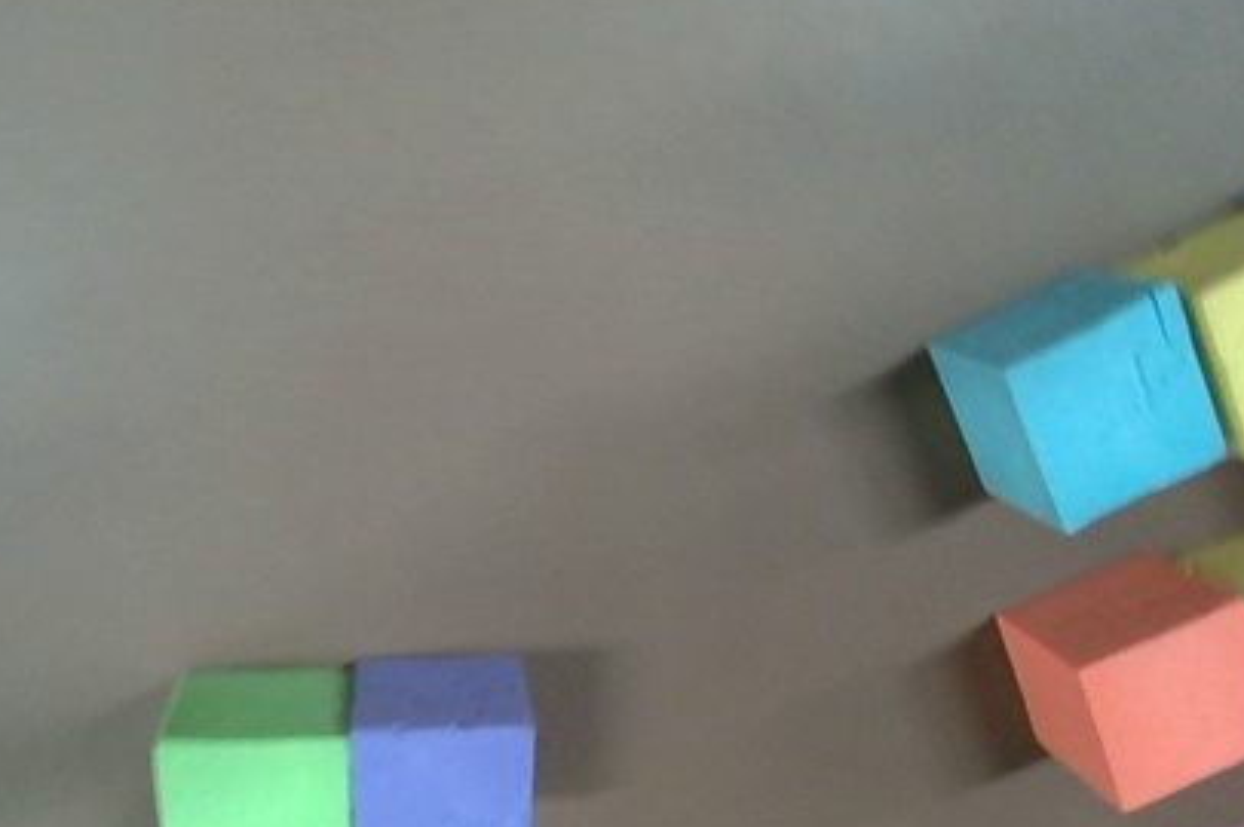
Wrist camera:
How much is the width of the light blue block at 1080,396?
~0.078 meters
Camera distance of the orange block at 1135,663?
~0.398 meters
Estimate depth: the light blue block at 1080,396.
~0.372 meters
